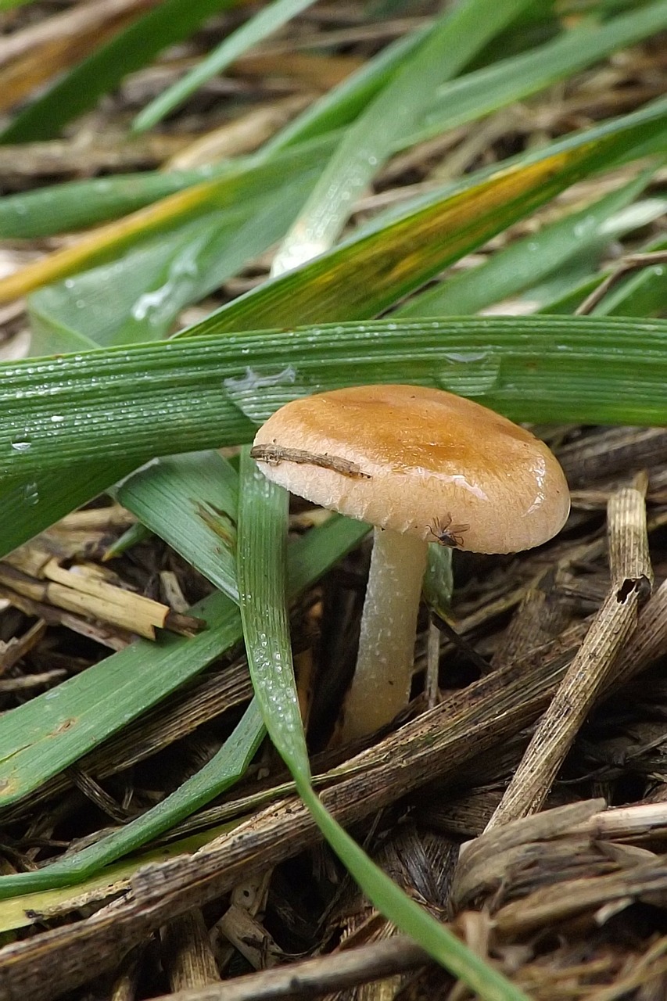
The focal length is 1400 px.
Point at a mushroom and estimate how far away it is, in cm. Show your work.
Position in the image: (410, 503)
Opposite edges: (384, 725), (417, 385)
Size in pixels = sqrt((417 - 384)^2 + (725 - 385)^2) = 342 px
Actual size ≈ 3.2 cm
Distance = focal length * actual size / size in pixels = 1400 * 3.2 / 342 = 13.1 cm
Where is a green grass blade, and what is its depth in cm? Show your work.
Position in the image: (270, 611)
Opposite edges: (245, 449), (293, 773)
Size in pixels = sqrt((293 - 245)^2 + (773 - 449)^2) = 328 px
Actual size ≈ 3.2 cm
Distance = focal length * actual size / size in pixels = 1400 * 3.2 / 328 = 13.7 cm
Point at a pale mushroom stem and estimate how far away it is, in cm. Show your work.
Position in the image: (387, 633)
Opposite edges: (368, 733), (405, 535)
Size in pixels = sqrt((405 - 368)^2 + (733 - 535)^2) = 201 px
Actual size ≈ 2.1 cm
Distance = focal length * actual size / size in pixels = 1400 * 2.1 / 201 = 14.6 cm
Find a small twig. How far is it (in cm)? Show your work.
Position in the image: (586, 660)
Opposite edges: (514, 819), (643, 482)
Size in pixels = sqrt((643 - 514)^2 + (819 - 482)^2) = 361 px
Actual size ≈ 3.5 cm
Distance = focal length * actual size / size in pixels = 1400 * 3.5 / 361 = 13.6 cm
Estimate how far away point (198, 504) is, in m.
0.146
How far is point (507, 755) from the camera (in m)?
0.137
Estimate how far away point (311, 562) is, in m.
0.147
